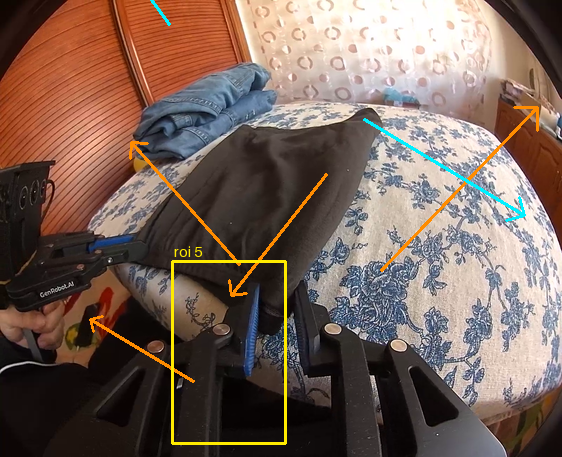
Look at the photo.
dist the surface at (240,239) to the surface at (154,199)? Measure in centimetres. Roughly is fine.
Approximately 19 cm.
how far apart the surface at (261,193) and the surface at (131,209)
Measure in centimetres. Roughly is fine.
My estimate is 21 cm.
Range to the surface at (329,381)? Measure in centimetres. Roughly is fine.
9 cm from the camera.
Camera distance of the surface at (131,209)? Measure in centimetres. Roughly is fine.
It's 26 cm away.
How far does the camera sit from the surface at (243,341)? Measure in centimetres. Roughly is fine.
It's roughly 7 cm from the lens.
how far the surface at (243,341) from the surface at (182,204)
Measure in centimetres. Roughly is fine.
Looks like 17 cm.
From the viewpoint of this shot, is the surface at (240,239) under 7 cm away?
no
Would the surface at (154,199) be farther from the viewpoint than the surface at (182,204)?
yes
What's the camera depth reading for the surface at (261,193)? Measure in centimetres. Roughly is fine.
18 cm.
